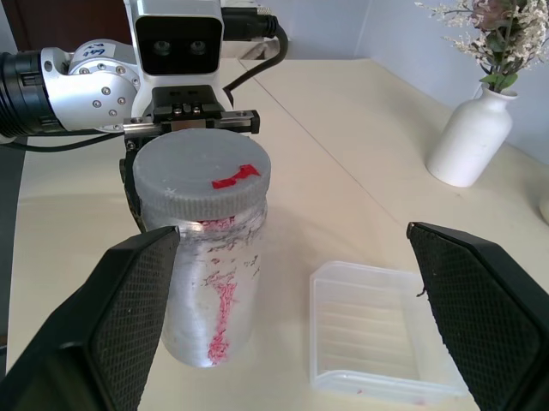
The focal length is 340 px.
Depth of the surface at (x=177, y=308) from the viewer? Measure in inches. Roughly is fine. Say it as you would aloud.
Five inches.

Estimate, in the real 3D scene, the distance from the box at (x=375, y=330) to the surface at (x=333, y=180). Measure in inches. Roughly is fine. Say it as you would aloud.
Nine inches.

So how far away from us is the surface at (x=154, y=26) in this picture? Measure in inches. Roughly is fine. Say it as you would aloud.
Six inches.

